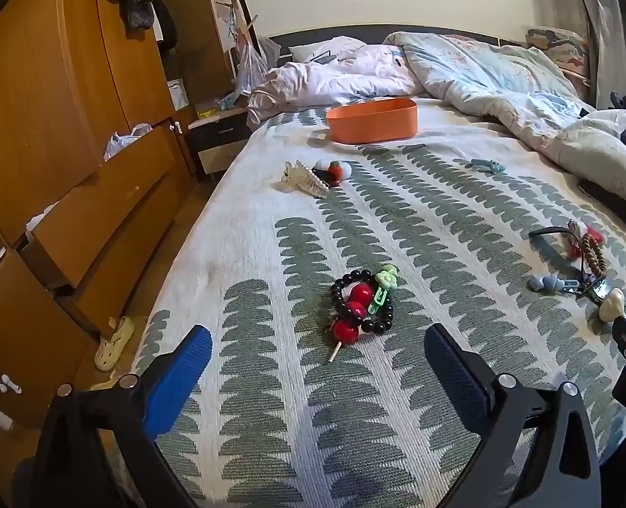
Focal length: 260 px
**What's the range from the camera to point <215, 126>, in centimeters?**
139 cm

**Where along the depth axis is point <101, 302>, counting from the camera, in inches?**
26 in

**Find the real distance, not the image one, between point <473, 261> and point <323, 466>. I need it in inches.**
9 in

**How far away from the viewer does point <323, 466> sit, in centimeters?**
11 cm

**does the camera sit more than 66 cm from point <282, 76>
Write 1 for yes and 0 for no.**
1

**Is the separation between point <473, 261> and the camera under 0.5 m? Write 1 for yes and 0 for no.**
1

